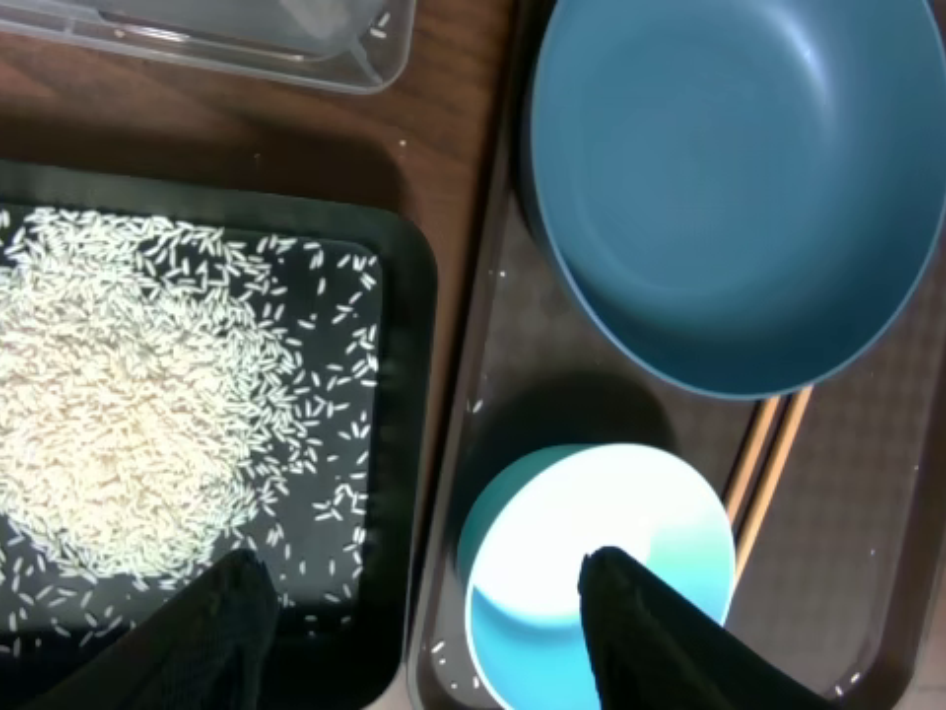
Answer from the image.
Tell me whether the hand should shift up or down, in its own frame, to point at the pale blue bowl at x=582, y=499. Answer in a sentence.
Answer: To aim directly at the pale blue bowl at x=582, y=499, the end effector must shift, in its own frame, down.
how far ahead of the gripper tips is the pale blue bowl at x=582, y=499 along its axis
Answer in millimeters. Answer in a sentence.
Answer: The along-axis distance from the fingertips to the pale blue bowl at x=582, y=499 works out to 161 millimeters.
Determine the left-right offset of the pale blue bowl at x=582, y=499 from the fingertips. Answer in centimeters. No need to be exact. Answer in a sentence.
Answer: The left/right displacement of the pale blue bowl at x=582, y=499 relative to the tool tip is 7 centimeters right.
